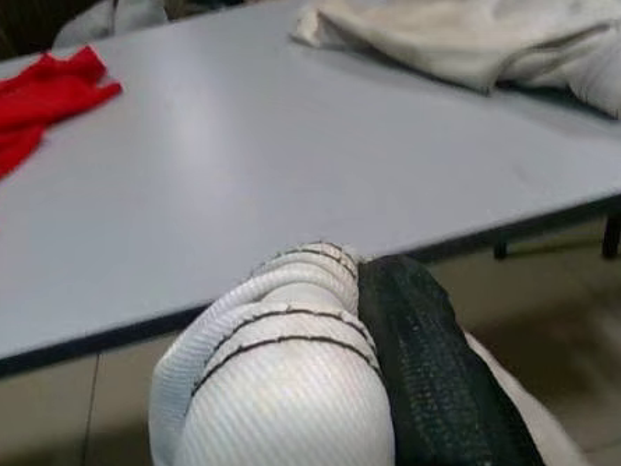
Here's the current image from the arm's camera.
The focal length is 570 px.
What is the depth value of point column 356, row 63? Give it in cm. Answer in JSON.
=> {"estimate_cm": 55.2}
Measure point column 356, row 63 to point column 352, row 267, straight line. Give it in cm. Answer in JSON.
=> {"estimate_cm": 49.2}
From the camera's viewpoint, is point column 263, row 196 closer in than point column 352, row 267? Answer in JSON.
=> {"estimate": false}
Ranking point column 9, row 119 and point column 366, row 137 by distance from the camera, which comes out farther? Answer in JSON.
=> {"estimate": "point column 9, row 119"}
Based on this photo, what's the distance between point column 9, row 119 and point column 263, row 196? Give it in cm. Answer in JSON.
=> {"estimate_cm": 30.5}
